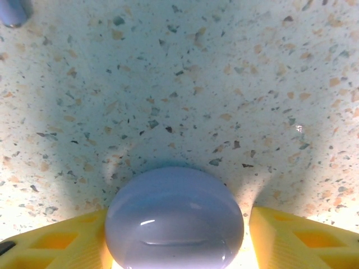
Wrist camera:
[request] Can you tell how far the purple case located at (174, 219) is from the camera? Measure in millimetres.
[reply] 68 millimeters.
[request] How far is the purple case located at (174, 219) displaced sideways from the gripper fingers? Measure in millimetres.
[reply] Looks like 3 millimeters to the left.
